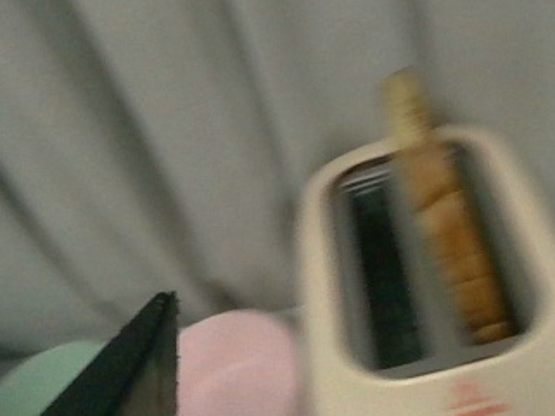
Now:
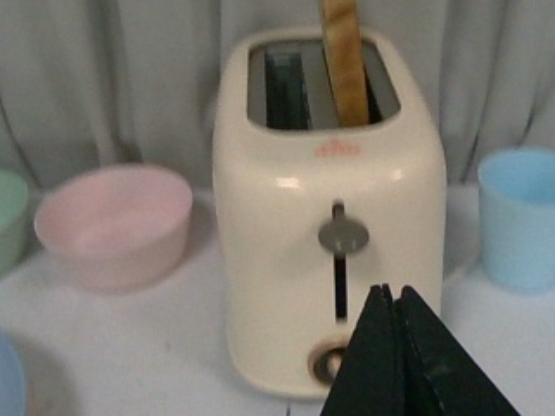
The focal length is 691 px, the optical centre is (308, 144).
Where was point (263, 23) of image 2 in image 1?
[336, 144]
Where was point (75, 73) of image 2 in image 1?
[135, 239]
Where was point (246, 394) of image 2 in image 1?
out of view
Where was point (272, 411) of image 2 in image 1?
out of view
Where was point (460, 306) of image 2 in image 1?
out of view
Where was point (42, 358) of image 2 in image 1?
out of view
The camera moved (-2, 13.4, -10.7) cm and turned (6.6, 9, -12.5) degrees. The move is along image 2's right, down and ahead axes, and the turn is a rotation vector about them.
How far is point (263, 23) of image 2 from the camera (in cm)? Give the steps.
Match in image 1: (336, 144)
Lens distortion: small
With the camera's turn undone = (336, 144) rotated by (-6.6, -9, 12.5) degrees = (218, 218)
Disparity in y = 218 - 23 = 195 px
Pixels from centre = 218 - 144 = 74 px
Depth = (focal length * move down - pixels from centre * move ahead) / disparity = (691 * 13.4 - 74 * (-10.7)) / 195 = (9259.4 - (-791.8)) / 195 = 10051.2 / 195 = 51.5 cm
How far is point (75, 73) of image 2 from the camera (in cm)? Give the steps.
Match in image 1: (135, 239)
Lens distortion: small
With the camera's turn undone = (135, 239) rotated by (-6.6, -9, 12.5) degrees = (-18, 273)
Disparity in y = 273 - 73 = 200 px
Pixels from centre = 273 - 144 = 129 px
Depth = (focal length * move down - pixels from centre * move ahead) / disparity = (691 * 13.4 - 129 * (-10.7)) / 200 = (9259.4 - (-1380.3)) / 200 = 10639.7 / 200 = 53.2 cm
